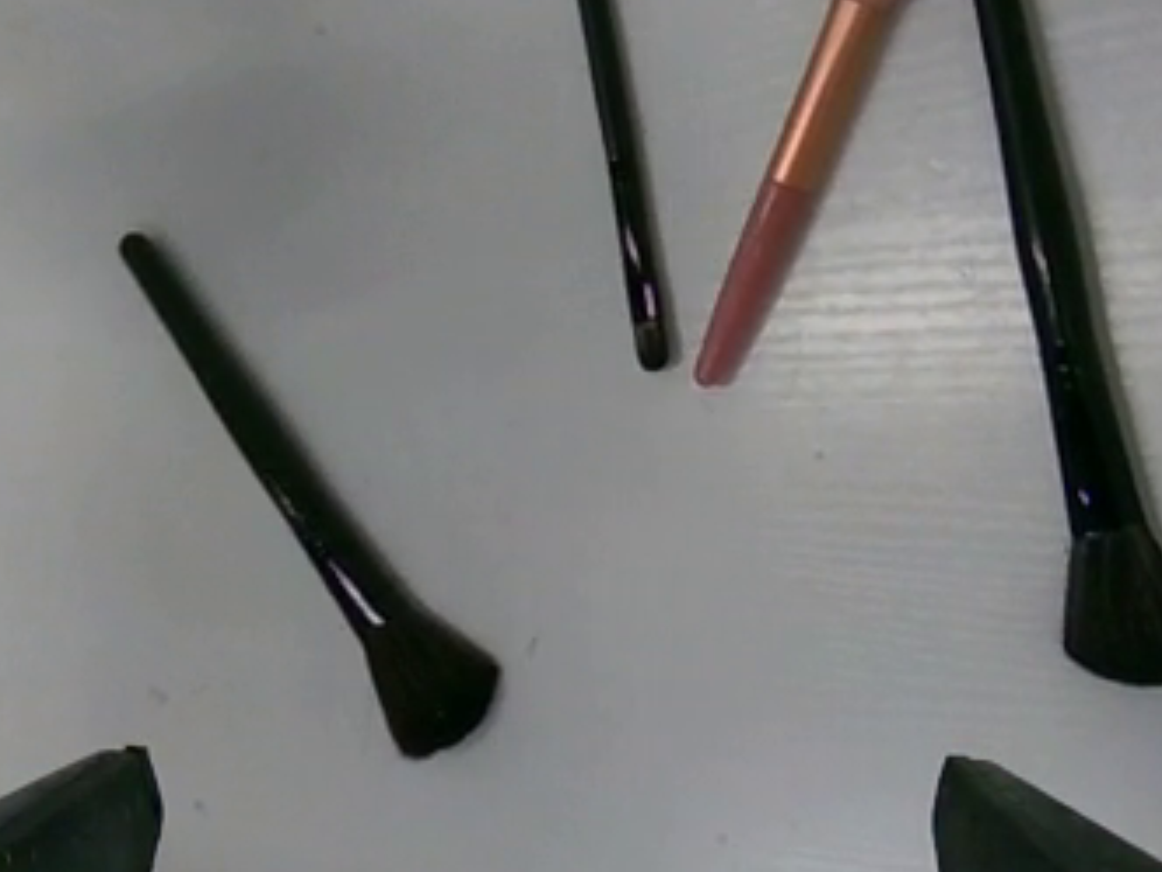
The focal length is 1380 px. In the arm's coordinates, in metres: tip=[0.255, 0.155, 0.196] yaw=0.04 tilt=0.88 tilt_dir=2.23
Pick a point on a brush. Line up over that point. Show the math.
Brush: pixel (306, 509)
Where the gripper would land: (1051, 572)
Error right in the image ≈ -0.212 m
Error up in the image ≈ 0.000 m
Image right, in the arm's axes = (cos(yaw), sin(yaw)) = (cos(0.04), sin(0.04)) = (0.999, 0.040)
Image up, in the arm's axes = (-sin(yaw), cos(yaw)) = (-0.040, 0.999)
Move = error right * image right + error up * image up = -0.212 * (0.999, 0.040) + 0.000 * (-0.040, 0.999) = (-0.212, -0.008) m
Goal = tip + move = (0.255, 0.155) + (-0.212, -0.008) = (0.043, 0.147) m
Distance to move = sqrt((-0.212)^2 + (-0.008)^2) = 0.212 m
Lined up already (within 0.02 m)? 0.212 >= 0.02, so no
